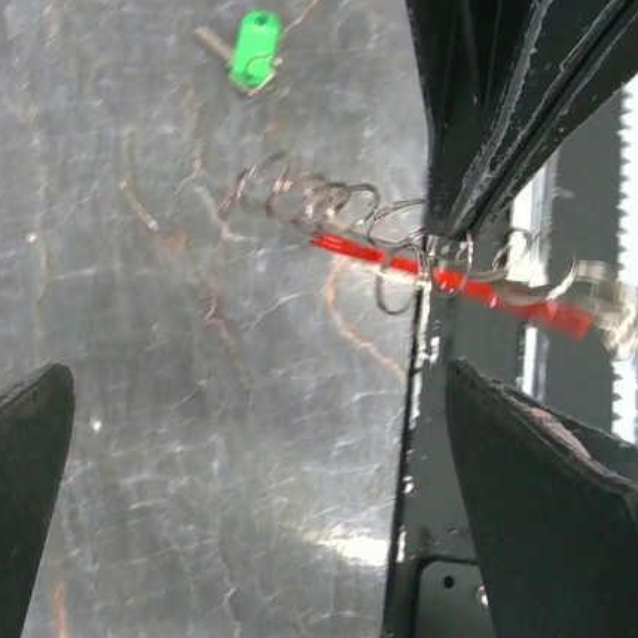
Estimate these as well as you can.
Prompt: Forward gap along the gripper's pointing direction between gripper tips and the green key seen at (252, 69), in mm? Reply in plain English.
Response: The forward distance from the fingertips along the gripper's pointing direction to the green key seen at (252, 69) is 252 mm.

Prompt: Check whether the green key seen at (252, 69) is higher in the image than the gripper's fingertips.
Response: Yes.

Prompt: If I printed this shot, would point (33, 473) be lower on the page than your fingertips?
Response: Yes.

